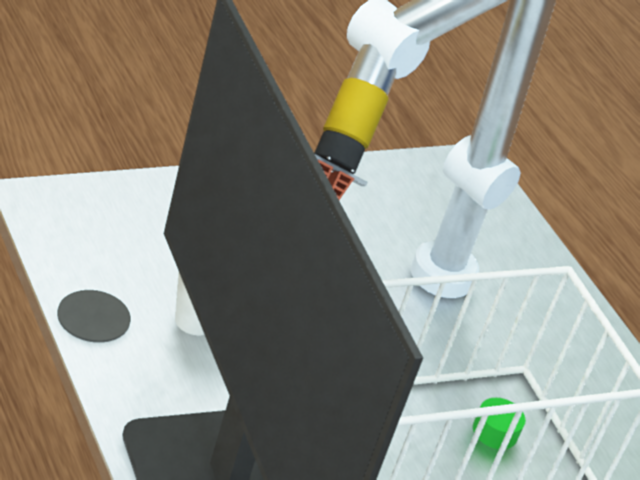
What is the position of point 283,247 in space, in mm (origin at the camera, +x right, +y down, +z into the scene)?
(-37, 8, 1610)

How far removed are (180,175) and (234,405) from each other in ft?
0.982

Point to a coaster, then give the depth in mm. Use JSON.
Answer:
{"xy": [93, 316], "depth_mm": 2024}

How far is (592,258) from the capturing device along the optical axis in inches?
150.27

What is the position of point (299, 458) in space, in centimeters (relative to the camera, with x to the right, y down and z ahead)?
(-2.1, 21.9, 159.7)

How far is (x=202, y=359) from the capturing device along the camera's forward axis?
2.017 metres

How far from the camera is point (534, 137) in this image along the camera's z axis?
4167mm

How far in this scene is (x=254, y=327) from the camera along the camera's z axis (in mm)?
1694

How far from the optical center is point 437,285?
2212 mm

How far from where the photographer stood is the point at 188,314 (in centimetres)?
202.4

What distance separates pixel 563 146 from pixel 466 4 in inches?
90.37

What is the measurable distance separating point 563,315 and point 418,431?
360mm

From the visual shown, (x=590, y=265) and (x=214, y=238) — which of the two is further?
(x=590, y=265)

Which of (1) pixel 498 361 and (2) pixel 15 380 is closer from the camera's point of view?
(1) pixel 498 361

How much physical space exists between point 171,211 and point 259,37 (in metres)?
2.348

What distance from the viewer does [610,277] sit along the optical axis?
3.776 meters

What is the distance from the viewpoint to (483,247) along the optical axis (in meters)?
2.339

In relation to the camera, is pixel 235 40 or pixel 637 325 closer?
pixel 235 40
